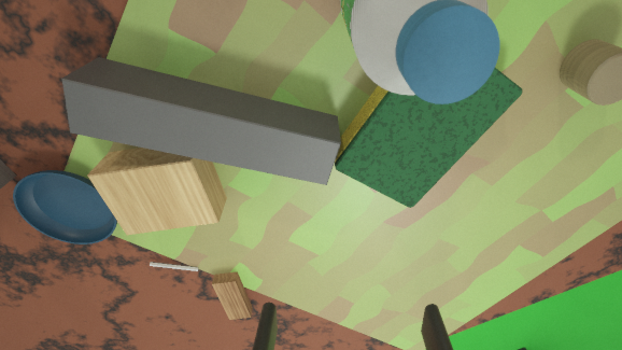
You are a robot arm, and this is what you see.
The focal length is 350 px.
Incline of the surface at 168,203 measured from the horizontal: 0 degrees
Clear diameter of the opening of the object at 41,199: 7 cm
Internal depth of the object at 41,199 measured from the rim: 1 cm
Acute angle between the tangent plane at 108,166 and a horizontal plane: 90 degrees
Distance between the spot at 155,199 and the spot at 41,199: 11 cm
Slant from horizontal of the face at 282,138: 0 degrees
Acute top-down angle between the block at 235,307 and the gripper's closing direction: 82 degrees
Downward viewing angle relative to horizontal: 56 degrees
